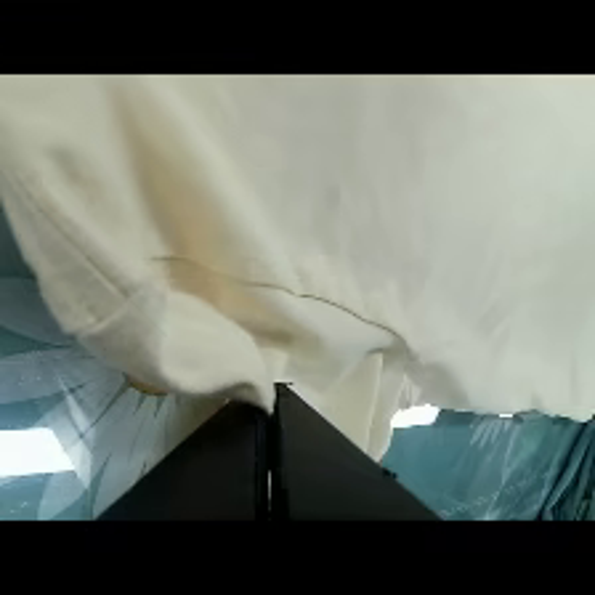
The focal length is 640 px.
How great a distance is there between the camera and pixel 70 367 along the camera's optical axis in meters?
0.162

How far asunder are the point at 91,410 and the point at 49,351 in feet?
0.075

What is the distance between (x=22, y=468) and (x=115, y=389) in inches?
1.20

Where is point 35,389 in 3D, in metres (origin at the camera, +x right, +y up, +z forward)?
(-0.060, -0.020, 0.158)

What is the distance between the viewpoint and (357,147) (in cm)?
21.7

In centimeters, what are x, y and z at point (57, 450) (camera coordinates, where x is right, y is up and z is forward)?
(-5.8, -3.8, 16.8)

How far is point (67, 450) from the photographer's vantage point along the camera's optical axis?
0.170m

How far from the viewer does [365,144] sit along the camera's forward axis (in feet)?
0.718

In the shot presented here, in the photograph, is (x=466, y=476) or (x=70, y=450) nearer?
(x=70, y=450)

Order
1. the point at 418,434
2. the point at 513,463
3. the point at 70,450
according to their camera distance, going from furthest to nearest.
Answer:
1. the point at 513,463
2. the point at 418,434
3. the point at 70,450

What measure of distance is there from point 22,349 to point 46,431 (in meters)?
0.026

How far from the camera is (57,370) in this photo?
160 mm

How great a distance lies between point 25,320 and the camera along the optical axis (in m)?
0.149

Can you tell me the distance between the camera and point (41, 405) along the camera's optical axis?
16.0 centimetres

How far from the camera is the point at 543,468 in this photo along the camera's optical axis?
0.586 metres

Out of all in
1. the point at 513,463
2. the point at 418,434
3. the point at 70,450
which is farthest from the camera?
the point at 513,463

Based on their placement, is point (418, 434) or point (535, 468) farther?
point (535, 468)

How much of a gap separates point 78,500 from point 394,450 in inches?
7.82

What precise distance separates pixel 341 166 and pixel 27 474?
0.135 metres

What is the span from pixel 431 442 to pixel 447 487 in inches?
2.64

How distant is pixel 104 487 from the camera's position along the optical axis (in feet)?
0.602

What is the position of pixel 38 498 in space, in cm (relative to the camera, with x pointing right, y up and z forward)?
(-6.3, -5.1, 16.9)
